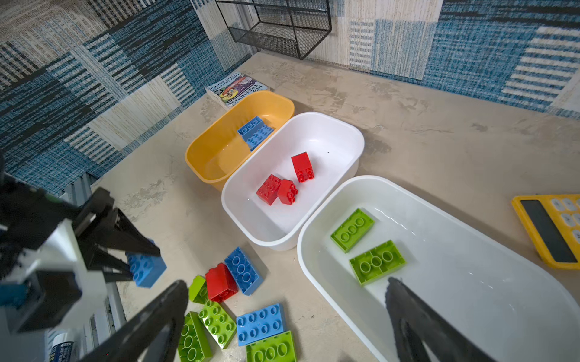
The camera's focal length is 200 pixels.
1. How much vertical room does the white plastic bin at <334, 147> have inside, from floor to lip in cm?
6.4
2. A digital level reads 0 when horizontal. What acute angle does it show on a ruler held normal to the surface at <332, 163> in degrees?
88
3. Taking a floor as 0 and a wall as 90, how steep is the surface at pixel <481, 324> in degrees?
2
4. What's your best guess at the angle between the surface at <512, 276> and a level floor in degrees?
84
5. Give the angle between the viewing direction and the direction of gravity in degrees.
38
